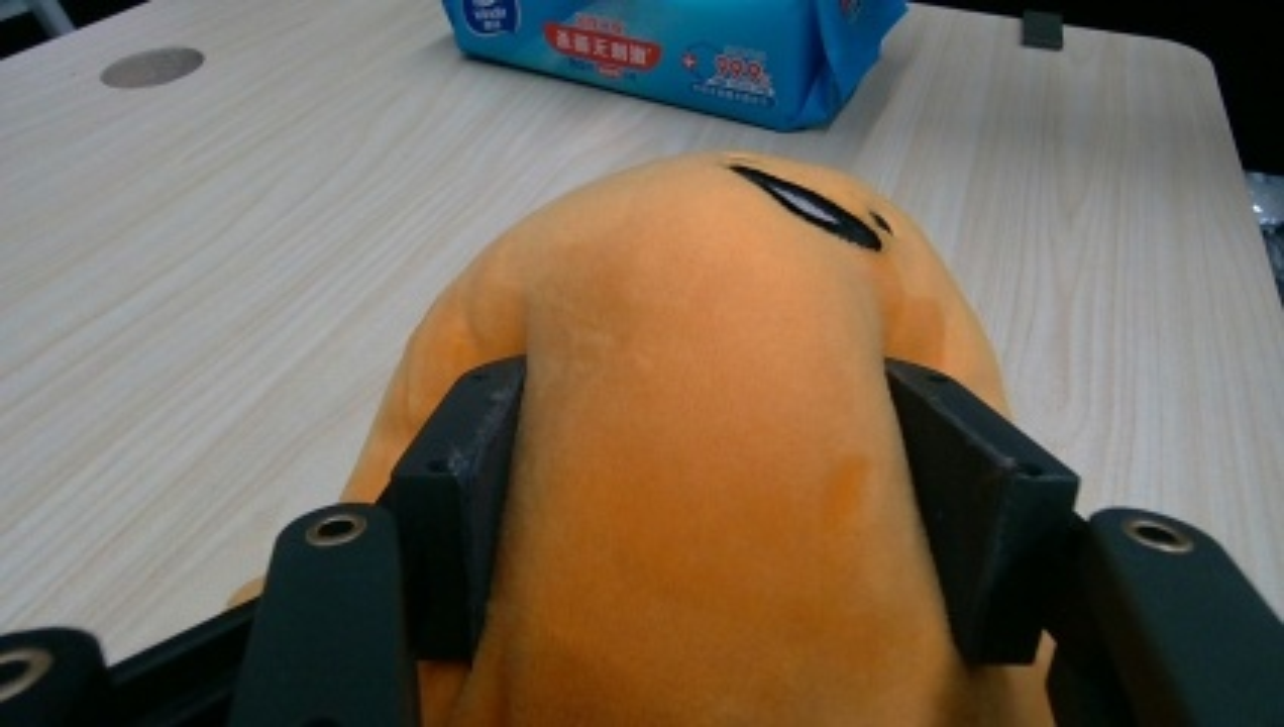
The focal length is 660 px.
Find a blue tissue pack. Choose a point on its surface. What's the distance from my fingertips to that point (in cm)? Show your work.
Where the fingertips would meet: at (698, 407), depth ≈ 11.4 cm
Blue tissue pack: at (755, 62), depth ≈ 27.8 cm
Forward = object depth - fingertip depth = 27.8 - 11.4 = 16.4 cm
Right of the fingertips ≈ 3.9 cm
Down from the fingertips ≈ -13.6 cm
Total distance = sqrt(forward^2 + right^2 + down^2) = sqrt(16.4^2 + 3.9^2 + (-13.6)^2) = 21.7 cm
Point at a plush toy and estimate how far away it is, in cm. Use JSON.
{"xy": [707, 295], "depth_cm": 8.6}
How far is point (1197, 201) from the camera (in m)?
0.26
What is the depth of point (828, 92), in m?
0.29
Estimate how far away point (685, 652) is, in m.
0.07
